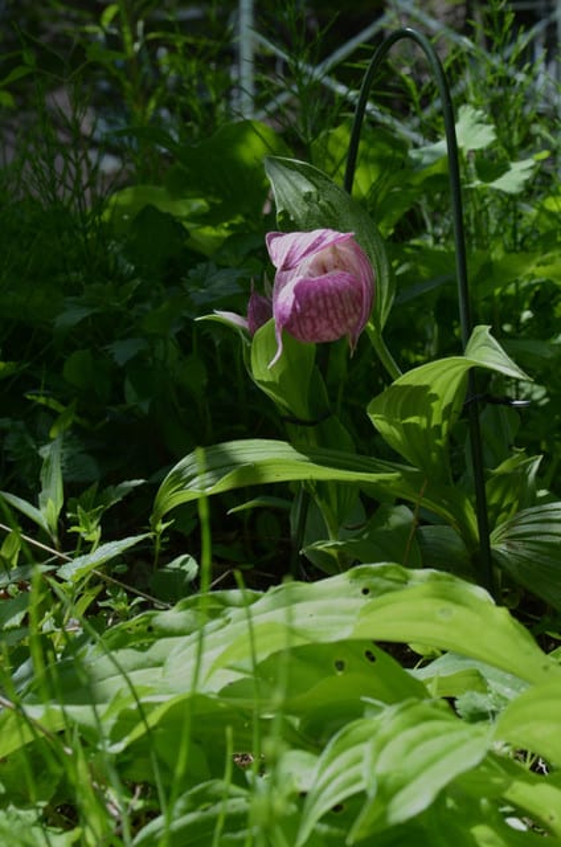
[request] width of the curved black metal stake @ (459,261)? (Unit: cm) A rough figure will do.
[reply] 7 cm
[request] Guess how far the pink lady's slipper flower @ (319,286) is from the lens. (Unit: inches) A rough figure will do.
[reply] 30 in
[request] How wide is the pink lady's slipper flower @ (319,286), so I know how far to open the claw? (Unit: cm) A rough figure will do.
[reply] 6 cm
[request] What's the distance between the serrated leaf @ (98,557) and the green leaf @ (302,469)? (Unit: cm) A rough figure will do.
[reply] 12 cm
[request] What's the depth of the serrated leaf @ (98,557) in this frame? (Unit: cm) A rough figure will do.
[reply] 75 cm
